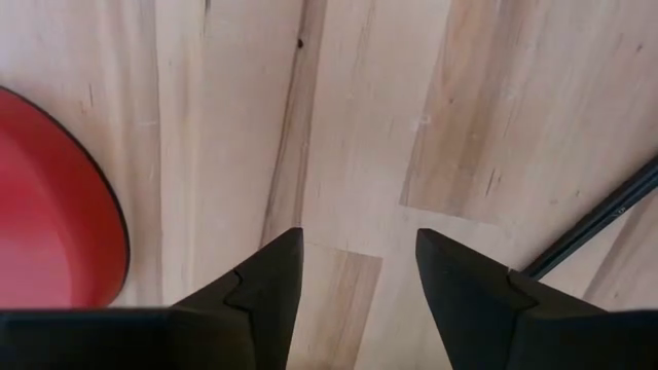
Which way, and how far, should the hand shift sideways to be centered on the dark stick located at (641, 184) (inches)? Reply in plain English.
The TCP must translate sideways to align with the dark stick located at (641, 184), by 4.3 inches to the right.
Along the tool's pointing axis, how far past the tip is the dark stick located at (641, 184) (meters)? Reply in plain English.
The fingertips would draw even with the dark stick located at (641, 184) after a forward move of 0.023 meters.
